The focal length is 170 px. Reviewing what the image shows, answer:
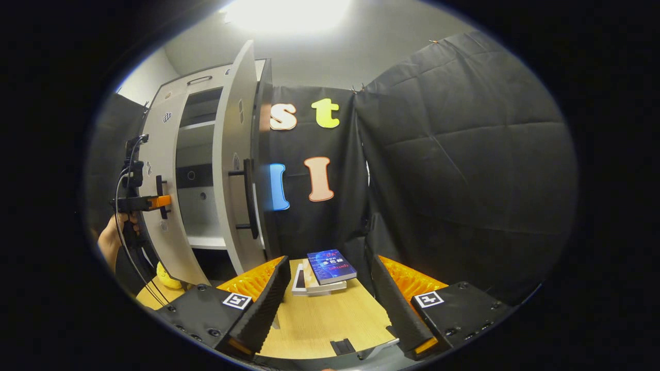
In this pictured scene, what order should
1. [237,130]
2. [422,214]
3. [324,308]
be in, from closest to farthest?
[237,130]
[324,308]
[422,214]

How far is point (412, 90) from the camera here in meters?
0.58

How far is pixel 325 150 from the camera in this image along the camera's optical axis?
104.0 cm

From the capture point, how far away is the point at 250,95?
12.75 inches

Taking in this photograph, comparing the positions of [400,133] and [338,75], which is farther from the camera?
[338,75]

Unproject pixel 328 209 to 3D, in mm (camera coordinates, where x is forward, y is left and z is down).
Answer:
(1050, 22, 146)

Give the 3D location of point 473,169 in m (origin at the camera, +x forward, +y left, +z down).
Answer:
(0.409, -0.478, -0.074)

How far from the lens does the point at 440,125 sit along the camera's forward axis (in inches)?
19.81

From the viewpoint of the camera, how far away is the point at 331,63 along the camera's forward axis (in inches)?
40.32

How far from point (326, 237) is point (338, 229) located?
0.10 m

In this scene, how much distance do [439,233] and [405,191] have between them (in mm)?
293

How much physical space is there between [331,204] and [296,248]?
15.34 inches

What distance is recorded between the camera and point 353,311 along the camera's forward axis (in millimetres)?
458

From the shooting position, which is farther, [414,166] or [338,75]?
[338,75]

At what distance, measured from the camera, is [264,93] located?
44.3 centimetres

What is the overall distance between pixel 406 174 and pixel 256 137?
0.65 metres

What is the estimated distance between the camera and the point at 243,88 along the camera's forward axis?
24.3 cm

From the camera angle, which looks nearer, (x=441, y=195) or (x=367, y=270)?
(x=441, y=195)

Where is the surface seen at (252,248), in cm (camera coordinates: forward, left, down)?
(30.1, 16.6, 14.0)

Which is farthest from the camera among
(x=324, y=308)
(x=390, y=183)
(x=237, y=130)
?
(x=390, y=183)

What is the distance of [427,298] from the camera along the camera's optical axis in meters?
0.06

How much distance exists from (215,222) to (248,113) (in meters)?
0.60

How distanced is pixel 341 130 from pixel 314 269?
0.95 metres
